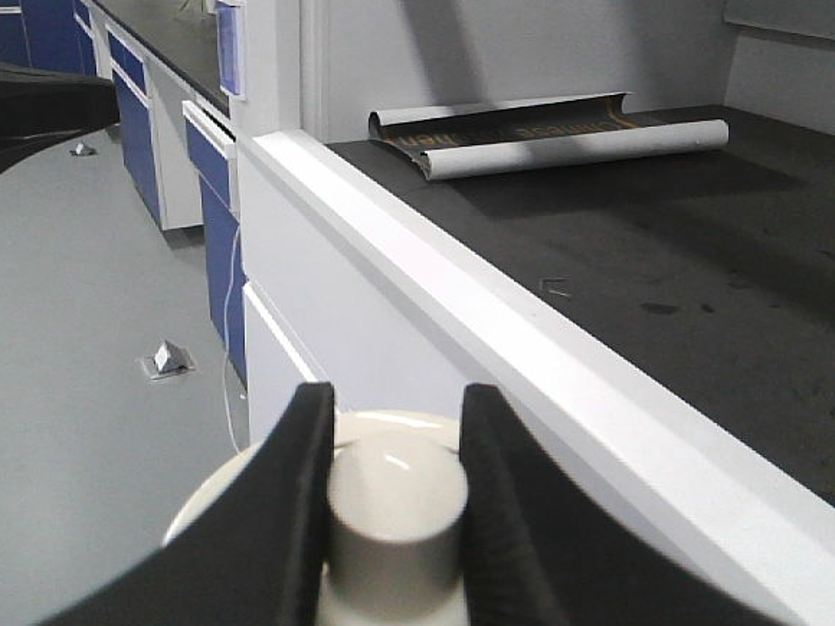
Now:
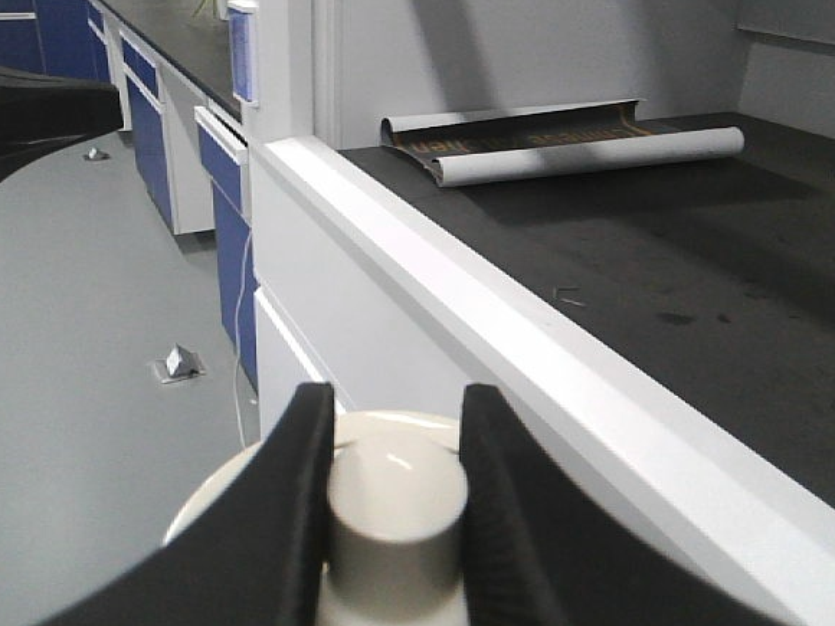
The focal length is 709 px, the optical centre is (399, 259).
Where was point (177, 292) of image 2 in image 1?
[166, 288]
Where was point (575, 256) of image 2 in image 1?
[562, 248]
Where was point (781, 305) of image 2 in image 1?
[764, 296]
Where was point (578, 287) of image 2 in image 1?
[564, 278]
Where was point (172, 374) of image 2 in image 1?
[160, 370]
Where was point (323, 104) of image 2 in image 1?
[310, 97]
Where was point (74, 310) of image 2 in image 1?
[62, 306]
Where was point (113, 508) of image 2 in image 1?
[102, 504]
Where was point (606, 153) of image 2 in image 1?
[593, 145]
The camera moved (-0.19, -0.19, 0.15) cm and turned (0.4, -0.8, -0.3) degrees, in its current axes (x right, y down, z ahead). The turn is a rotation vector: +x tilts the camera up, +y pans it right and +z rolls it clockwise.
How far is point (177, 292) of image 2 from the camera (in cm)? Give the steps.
In image 1: (166, 288)
Lens distortion: small
Corrected for the turn = (166, 288) rotated by (-0.4, 0.8, 0.3) degrees = (177, 292)
Disparity in x = 177 - 177 = 0 px, too small to triangulate
Estimated depth ≈ 230.0 cm
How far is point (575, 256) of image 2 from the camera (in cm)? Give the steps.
In image 1: (562, 248)
Lens distortion: small
Corrected for the turn = (562, 248) rotated by (-0.4, 0.8, 0.3) degrees = (572, 254)
Disparity in x = 572 - 575 = -3 px, too small to triangulate
Estimated depth ≈ 62.0 cm
